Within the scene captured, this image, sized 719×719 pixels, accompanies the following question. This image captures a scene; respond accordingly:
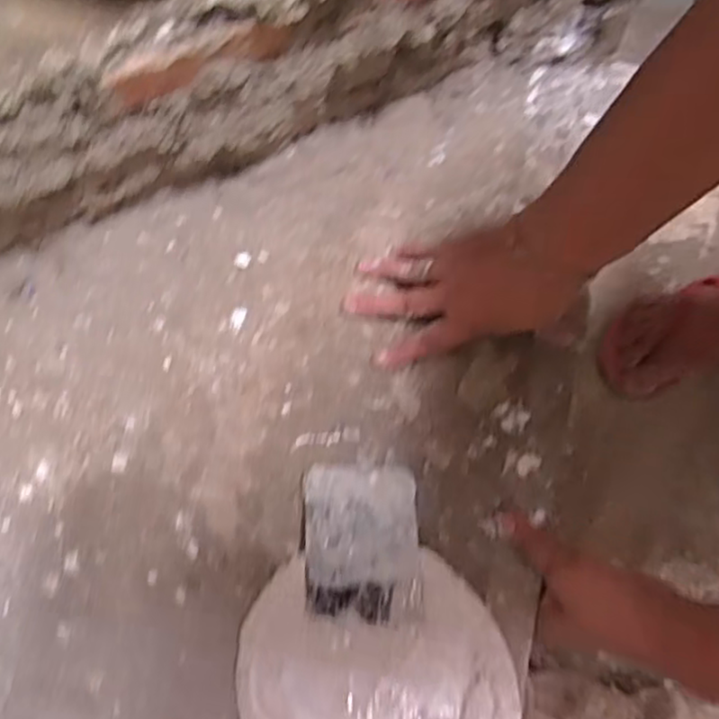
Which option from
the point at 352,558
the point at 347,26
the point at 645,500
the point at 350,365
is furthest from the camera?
the point at 645,500

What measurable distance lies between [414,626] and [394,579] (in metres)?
0.03

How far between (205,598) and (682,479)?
0.55 metres

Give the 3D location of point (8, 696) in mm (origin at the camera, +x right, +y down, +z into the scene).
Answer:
(-235, 222, 448)

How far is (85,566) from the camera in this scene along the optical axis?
0.48 meters

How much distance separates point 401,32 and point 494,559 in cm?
37.7

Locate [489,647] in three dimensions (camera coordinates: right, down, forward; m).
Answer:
(0.076, 0.181, 0.495)

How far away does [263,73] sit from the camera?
444mm

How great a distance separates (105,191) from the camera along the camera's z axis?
0.48 metres

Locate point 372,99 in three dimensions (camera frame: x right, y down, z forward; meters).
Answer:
(0.009, -0.219, 0.558)

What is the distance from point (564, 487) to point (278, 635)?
0.41 metres

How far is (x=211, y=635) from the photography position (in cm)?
48.2

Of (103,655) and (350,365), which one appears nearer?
(103,655)

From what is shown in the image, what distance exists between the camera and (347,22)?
0.45 m

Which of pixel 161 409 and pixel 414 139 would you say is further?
pixel 414 139

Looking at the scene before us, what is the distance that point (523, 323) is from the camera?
0.54m

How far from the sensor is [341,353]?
55.0 centimetres

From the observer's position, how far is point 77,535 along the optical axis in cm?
48.2

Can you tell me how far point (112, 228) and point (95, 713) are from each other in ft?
1.14

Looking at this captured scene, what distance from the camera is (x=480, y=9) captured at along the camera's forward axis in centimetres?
51.1

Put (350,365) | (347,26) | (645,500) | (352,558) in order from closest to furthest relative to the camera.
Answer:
(347,26), (352,558), (350,365), (645,500)

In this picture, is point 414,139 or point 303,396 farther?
point 414,139

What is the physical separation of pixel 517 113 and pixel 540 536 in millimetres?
353
